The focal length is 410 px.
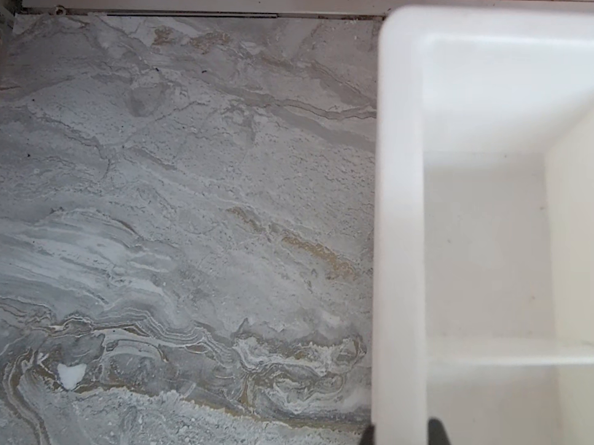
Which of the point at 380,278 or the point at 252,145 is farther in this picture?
the point at 252,145

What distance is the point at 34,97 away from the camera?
43.4cm

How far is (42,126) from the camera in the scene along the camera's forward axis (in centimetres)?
42.6

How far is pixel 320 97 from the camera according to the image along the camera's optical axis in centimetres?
38.4

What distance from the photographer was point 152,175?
39.6 centimetres

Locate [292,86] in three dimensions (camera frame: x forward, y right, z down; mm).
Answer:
(391, -2, -117)

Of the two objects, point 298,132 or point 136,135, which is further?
point 136,135

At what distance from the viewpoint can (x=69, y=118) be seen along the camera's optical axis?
42.3 centimetres

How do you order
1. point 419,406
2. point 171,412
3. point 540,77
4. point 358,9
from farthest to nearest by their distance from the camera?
point 358,9 → point 171,412 → point 540,77 → point 419,406

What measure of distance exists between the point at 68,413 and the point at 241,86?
0.276 meters

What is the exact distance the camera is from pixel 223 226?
0.375 metres

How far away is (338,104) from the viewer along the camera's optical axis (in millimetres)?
379

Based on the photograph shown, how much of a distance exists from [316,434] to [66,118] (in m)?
0.332

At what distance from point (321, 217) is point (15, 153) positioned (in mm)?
267

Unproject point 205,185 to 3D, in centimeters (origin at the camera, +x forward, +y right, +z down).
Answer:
(38.6, -7.3, -3.1)

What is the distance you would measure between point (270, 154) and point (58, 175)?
0.580ft

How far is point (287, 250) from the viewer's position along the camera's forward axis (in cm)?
36.0

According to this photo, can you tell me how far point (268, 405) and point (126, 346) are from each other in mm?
120

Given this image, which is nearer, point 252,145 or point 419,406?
point 419,406

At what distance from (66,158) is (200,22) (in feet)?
0.533

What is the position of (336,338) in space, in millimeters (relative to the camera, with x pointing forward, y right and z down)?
(338, 34, 87)

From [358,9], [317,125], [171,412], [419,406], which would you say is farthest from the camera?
[358,9]

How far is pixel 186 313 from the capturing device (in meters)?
0.365
